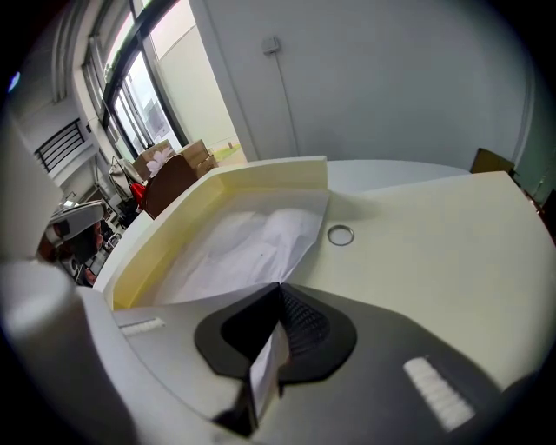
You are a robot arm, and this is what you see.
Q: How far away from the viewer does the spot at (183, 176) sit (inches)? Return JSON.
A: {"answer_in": 11.3}
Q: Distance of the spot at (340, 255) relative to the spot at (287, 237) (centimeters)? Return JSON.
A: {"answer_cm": 5.9}
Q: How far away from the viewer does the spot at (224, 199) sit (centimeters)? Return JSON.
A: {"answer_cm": 22.6}
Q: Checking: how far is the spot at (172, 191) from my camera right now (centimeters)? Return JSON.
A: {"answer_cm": 26.7}
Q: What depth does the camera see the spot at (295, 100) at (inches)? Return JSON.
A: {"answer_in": 22.1}
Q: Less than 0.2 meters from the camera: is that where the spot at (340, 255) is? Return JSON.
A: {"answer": true}
